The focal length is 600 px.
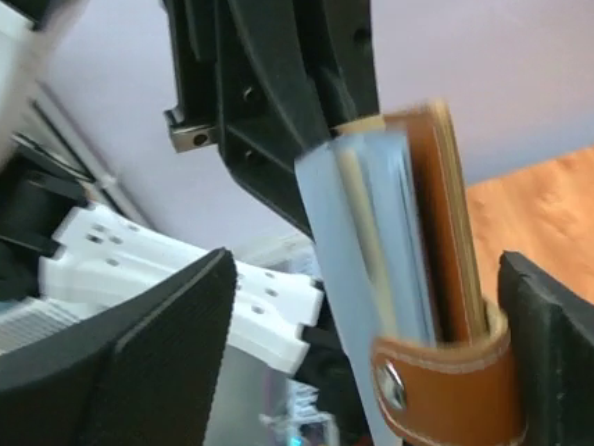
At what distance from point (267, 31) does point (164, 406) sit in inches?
4.97

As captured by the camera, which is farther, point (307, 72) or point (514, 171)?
point (514, 171)

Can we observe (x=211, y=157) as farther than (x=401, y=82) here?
Yes

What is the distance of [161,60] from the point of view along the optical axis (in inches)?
26.43

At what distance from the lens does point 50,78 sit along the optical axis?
0.685m

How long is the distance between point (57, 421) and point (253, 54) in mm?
142

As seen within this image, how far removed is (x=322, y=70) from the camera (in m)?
0.208

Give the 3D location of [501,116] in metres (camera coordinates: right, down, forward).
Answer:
(0.252, -0.131, 0.702)

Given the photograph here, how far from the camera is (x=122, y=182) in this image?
0.768 meters

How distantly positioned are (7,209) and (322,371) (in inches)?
9.66

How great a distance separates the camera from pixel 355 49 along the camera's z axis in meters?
0.205

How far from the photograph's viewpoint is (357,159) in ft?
0.434

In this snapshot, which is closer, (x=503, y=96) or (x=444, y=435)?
(x=444, y=435)

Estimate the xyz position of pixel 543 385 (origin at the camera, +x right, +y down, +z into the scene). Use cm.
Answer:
(4.0, 2.7, 9.4)

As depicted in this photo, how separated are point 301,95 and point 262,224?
61.8 centimetres

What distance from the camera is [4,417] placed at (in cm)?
6.4

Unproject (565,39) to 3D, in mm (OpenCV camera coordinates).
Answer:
(308, -211, 638)

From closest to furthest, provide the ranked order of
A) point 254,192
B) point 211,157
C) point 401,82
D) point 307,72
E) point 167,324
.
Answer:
point 167,324 → point 307,72 → point 254,192 → point 401,82 → point 211,157

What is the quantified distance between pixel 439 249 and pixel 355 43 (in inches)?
4.39

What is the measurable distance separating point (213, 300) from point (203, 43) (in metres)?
0.112

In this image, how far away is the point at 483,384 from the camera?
0.117 m

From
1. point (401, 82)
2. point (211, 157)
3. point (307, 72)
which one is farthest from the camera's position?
point (211, 157)

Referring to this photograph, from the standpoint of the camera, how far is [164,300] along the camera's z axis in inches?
4.42
